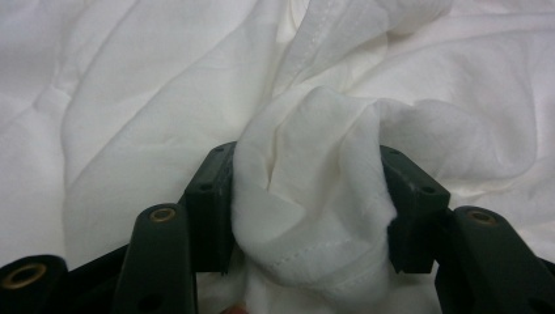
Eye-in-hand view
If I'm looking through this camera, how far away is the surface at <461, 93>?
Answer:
Around 15.1 cm.
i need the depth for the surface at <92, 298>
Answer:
Around 6.1 cm.
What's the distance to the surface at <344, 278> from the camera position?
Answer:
Around 7.6 cm.
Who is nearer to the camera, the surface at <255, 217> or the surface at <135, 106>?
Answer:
The surface at <255, 217>.
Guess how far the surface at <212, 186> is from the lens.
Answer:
Around 7.8 cm.
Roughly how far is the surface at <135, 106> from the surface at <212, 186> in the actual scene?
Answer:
Around 9.9 cm.
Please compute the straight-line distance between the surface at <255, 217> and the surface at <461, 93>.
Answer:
Around 13.4 cm.
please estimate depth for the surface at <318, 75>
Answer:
Around 15.6 cm.
